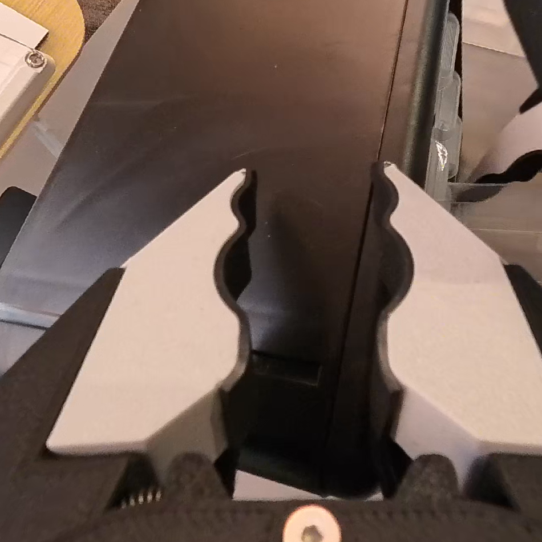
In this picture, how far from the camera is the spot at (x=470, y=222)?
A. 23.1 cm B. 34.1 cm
B
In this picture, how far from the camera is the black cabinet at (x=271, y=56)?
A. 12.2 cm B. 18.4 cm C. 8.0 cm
B
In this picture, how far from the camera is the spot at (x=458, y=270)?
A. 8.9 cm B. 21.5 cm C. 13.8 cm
A
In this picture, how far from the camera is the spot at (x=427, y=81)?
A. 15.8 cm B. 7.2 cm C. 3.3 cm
A
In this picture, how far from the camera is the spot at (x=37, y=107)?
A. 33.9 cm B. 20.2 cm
A
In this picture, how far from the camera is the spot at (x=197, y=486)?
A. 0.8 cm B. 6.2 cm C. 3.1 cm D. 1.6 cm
B
